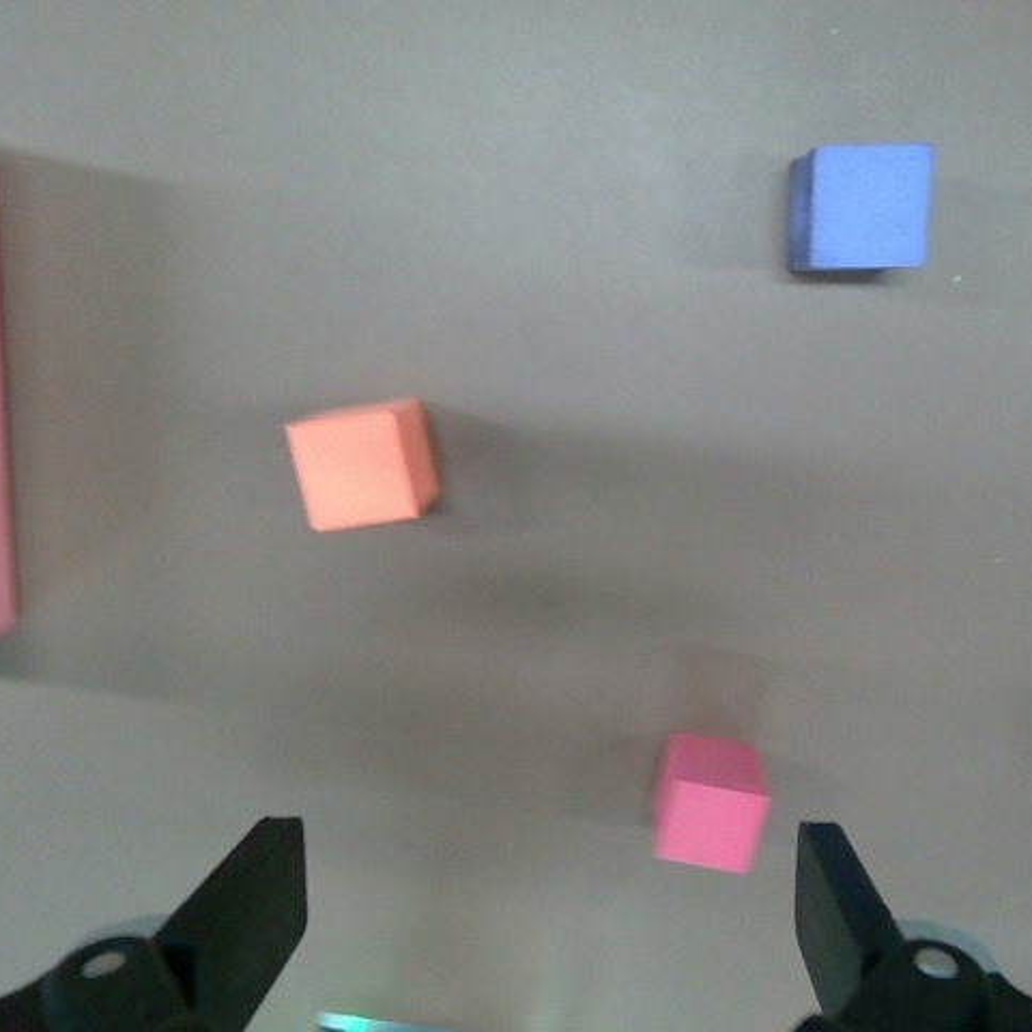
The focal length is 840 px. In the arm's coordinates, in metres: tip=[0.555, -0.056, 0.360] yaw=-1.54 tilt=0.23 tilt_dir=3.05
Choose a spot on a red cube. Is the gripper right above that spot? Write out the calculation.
Red cube: at (712, 803)
Going straight down, the gripper lands at: (603, 442)
Offset right in the picture ~ 0.064 m
Offset up in the picture ~ -0.216 m
Picture right, in the arm's axes = (cos(yaw), sin(yaw)) = (cos(-1.54), sin(-1.54)) = (0.031, -1.000)
Picture up, in the arm's axes = (-sin(yaw), cos(yaw)) = (1.000, 0.031)
Move = offset right * picture right + offset up * picture up = 0.064 * (0.031, -1.000) + (-0.216) * (1.000, 0.031) = (-0.214, -0.071) m
New position = tip + move = (0.555, -0.056) + (-0.214, -0.071) = (0.341, -0.127) m
Distance to move = sqrt((-0.214)**2 + (-0.071)**2) = 0.225 m
Lined up (within 0.02 m)? 0.225 >= 0.02, so no
